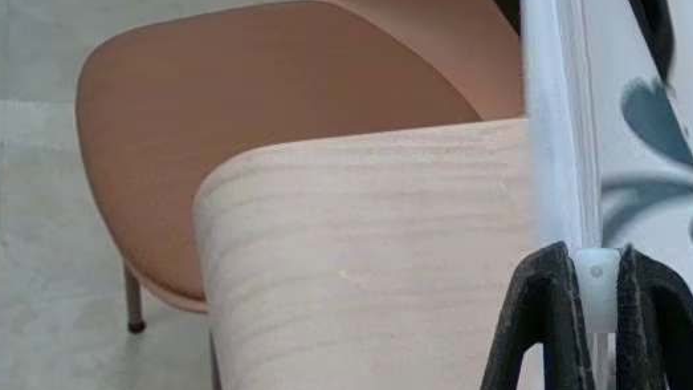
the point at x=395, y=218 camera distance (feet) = 1.2
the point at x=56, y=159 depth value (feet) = 5.2
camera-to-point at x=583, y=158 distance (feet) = 0.4
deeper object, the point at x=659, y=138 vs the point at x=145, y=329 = point at x=145, y=329
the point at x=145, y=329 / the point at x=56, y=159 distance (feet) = 1.4
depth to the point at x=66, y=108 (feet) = 5.5
